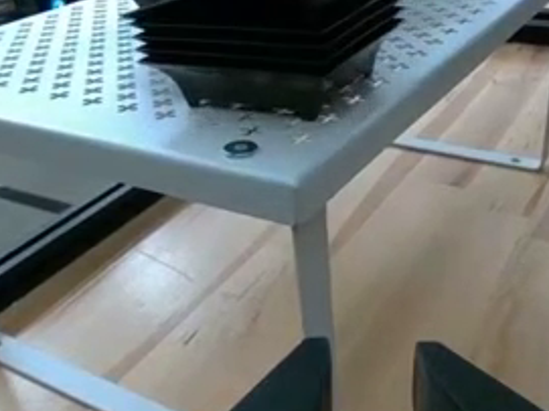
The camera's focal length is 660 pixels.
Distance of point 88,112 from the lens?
The camera is 0.231 meters from point 88,112.
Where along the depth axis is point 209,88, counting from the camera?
Point 209,88 sits about 0.216 meters away.
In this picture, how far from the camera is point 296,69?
Point 296,69 sits about 0.195 meters away.
